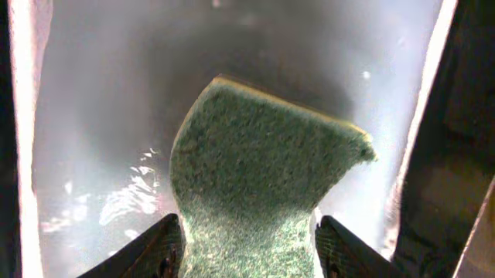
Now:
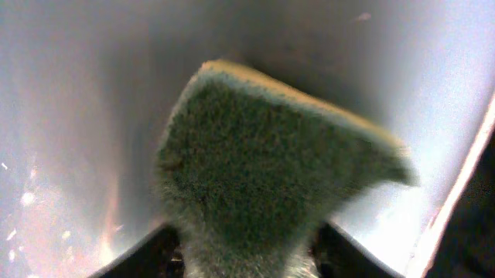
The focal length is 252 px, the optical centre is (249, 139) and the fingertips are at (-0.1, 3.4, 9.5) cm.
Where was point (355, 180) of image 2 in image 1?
[325, 160]
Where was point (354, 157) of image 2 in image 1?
[319, 140]
